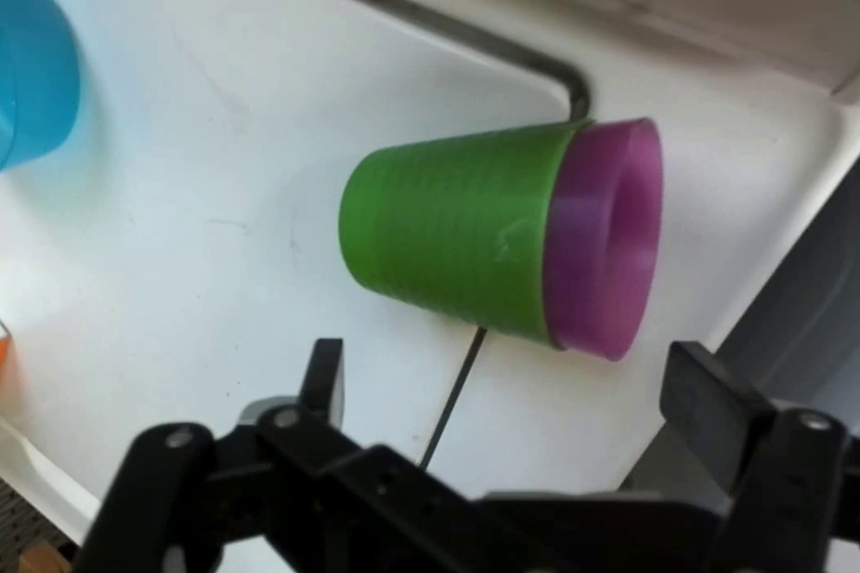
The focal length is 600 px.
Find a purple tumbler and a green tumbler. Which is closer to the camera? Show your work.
Purple tumbler: pixel (604, 243), depth: about 15.3 cm
Green tumbler: pixel (446, 231), depth: about 18.1 cm
Compare the depths: 15.3 < 18.1
Closer to the camera: purple tumbler
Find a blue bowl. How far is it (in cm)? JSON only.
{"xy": [38, 82], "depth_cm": 30.6}
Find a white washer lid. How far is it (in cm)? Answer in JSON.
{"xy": [189, 268], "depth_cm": 33.8}
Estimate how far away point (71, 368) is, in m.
0.434
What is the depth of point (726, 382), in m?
0.132
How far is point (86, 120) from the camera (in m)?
0.337
